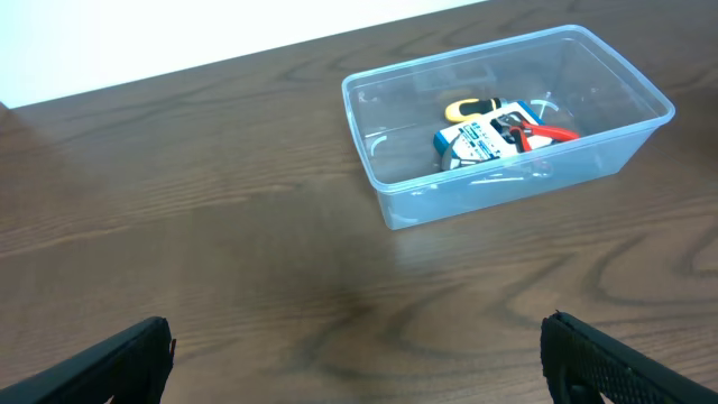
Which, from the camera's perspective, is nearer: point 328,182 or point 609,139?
point 609,139

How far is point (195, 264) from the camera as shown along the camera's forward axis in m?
0.436

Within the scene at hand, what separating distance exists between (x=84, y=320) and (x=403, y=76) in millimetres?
473

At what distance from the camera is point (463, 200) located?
0.403 m

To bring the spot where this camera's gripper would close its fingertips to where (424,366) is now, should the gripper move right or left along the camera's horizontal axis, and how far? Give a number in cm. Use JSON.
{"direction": "right", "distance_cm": 6.0}

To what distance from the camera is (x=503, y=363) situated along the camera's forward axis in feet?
1.109

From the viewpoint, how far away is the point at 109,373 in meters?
0.072

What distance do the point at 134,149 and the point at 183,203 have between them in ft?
0.539

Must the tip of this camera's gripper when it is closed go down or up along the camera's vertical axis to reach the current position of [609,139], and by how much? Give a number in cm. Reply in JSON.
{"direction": "up", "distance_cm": 9.6}

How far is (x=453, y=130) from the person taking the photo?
1.568 feet

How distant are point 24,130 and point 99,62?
176 mm

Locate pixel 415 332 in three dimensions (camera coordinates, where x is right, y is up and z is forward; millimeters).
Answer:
(53, -130, 363)

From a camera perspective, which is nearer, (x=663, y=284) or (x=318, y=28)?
(x=663, y=284)

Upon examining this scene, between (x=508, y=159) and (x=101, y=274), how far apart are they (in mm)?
488

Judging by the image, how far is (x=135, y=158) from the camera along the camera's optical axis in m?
0.558

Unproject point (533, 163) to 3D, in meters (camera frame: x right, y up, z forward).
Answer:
(0.173, 0.040, 0.367)

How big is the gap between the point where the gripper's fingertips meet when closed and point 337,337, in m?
0.293

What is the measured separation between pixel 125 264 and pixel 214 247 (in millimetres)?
114

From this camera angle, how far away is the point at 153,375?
0.087 m

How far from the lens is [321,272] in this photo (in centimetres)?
41.2

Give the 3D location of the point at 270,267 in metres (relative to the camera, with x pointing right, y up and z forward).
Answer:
(-0.106, -0.075, 0.423)

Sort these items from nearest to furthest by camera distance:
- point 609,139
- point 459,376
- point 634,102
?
point 459,376, point 609,139, point 634,102

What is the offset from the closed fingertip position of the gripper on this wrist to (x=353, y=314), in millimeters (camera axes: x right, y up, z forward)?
(-8, -83, 285)

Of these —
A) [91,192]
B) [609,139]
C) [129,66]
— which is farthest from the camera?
[129,66]

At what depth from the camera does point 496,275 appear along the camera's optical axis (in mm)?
387

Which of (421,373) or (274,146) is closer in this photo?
(421,373)

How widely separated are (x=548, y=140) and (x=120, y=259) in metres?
0.554
